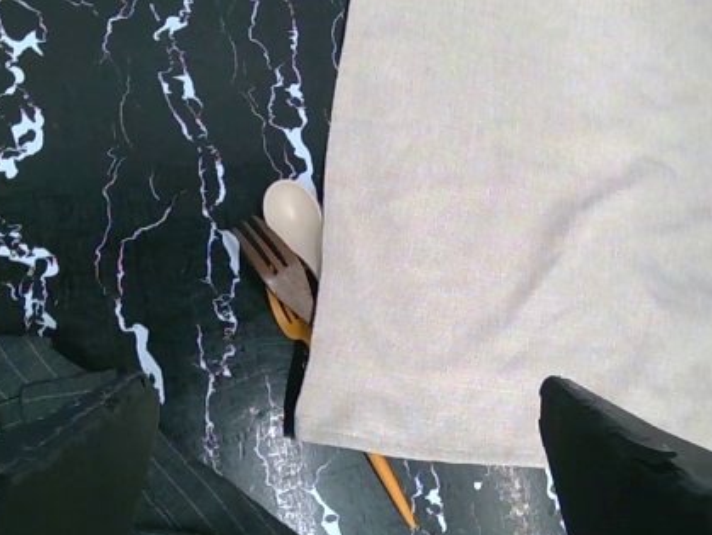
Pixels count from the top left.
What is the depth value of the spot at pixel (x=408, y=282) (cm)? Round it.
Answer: 42 centimetres.
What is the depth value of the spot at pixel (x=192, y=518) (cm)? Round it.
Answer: 34 centimetres.
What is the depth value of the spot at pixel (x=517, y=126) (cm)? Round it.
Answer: 47 centimetres.
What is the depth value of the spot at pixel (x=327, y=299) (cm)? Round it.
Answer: 39 centimetres.
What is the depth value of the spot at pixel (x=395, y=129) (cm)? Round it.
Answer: 44 centimetres.
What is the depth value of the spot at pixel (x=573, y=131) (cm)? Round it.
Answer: 48 centimetres.
